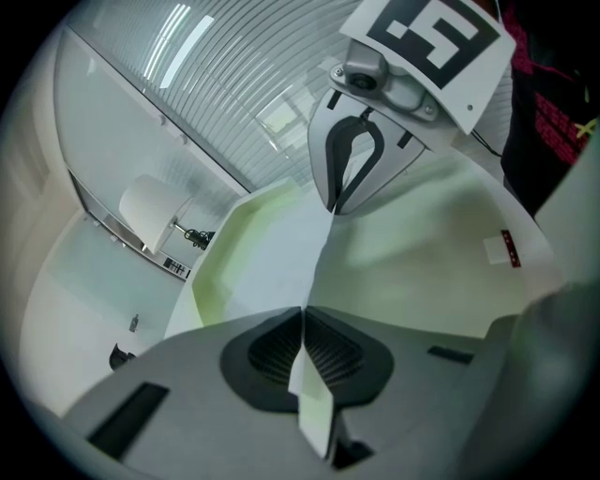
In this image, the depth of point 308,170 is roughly 38 centimeters.
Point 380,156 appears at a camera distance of 9 centimeters.
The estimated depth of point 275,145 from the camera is 33 centimeters.
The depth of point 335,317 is 9 centimeters.
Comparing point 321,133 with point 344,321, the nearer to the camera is point 344,321.
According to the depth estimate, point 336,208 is 14 centimeters from the camera.
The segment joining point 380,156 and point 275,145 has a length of 33 centimeters.
